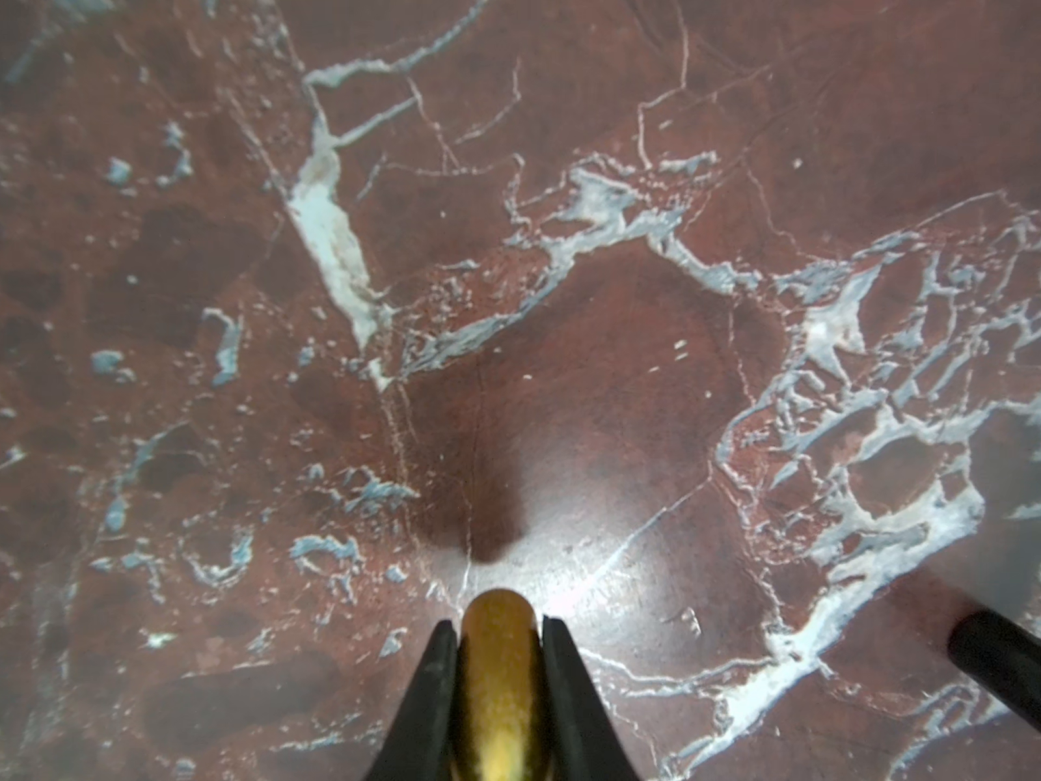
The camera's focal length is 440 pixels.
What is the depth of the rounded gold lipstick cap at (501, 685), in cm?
7.7
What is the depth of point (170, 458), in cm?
10.3
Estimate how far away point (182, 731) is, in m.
0.119
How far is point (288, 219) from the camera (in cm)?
9.4
